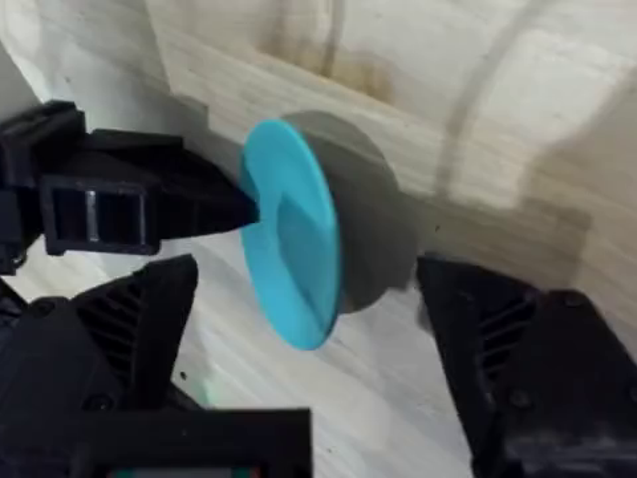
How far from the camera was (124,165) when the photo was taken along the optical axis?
0.241m

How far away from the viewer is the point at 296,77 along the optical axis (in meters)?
0.242

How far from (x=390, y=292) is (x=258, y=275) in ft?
0.263

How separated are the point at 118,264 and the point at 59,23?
0.186 meters

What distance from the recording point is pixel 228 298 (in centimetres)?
33.1

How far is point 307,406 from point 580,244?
20.2 centimetres

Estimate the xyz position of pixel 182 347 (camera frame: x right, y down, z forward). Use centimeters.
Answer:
(-10.8, 8.6, 38.4)

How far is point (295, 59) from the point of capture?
239 millimetres

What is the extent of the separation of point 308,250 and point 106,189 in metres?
0.097

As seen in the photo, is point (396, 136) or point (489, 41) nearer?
point (489, 41)

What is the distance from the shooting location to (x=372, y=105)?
22.4 cm

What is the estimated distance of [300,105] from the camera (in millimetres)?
246

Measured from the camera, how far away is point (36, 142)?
0.211m

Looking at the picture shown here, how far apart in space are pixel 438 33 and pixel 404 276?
0.113 meters

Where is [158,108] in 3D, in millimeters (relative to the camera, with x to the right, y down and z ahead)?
(-103, -84, 307)

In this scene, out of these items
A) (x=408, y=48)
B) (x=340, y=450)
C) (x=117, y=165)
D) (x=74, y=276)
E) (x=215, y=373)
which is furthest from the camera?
(x=74, y=276)

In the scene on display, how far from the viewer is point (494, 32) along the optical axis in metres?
0.186

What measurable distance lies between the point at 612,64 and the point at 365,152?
0.103 m

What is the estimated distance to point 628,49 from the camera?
0.165 metres

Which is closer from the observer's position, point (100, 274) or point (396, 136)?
point (396, 136)

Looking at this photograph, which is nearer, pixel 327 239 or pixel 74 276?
pixel 327 239

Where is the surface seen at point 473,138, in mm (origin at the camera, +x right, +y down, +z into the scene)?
(64, -42, 203)

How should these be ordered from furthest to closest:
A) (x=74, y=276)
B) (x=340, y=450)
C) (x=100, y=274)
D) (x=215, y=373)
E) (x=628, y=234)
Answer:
1. (x=74, y=276)
2. (x=100, y=274)
3. (x=215, y=373)
4. (x=340, y=450)
5. (x=628, y=234)
